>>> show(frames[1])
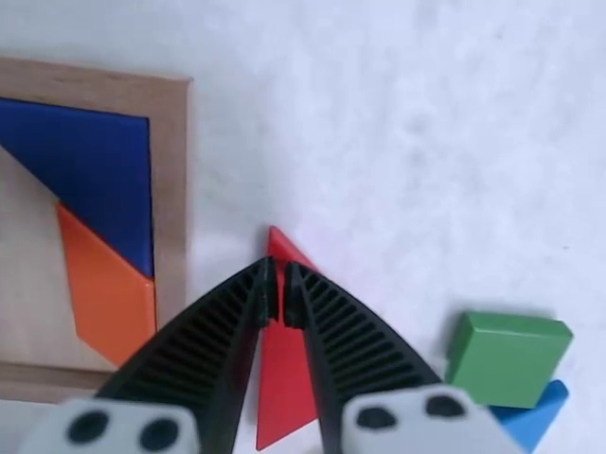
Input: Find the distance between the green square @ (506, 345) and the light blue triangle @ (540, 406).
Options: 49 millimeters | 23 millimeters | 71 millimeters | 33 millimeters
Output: 33 millimeters
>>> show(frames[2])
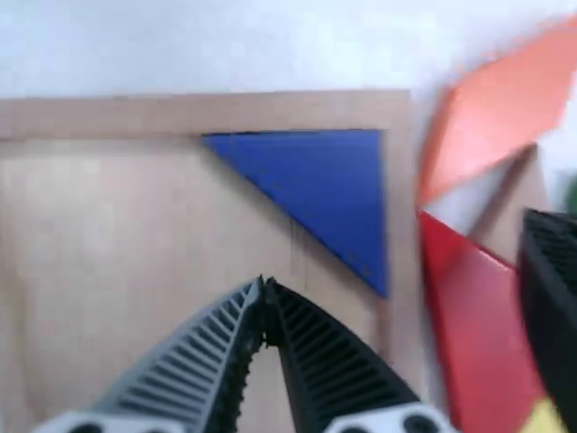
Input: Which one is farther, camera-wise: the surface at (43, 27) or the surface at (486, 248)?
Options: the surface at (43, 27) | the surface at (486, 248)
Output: the surface at (486, 248)
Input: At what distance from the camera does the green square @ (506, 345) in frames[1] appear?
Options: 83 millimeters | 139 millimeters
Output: 139 millimeters
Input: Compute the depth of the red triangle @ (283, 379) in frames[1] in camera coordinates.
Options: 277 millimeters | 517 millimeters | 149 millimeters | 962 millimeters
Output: 149 millimeters
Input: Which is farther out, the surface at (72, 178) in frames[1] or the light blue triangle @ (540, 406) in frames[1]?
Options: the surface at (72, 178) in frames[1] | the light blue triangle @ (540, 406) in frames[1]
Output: the light blue triangle @ (540, 406) in frames[1]
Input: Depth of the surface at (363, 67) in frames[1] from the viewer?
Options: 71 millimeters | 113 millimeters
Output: 113 millimeters
